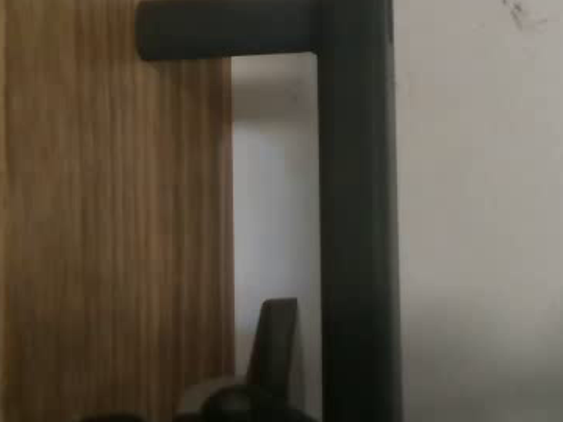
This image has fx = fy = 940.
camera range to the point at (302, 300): 26.5 cm
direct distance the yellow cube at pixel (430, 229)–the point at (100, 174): Yellow cube not found
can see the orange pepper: False
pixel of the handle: (354, 144)
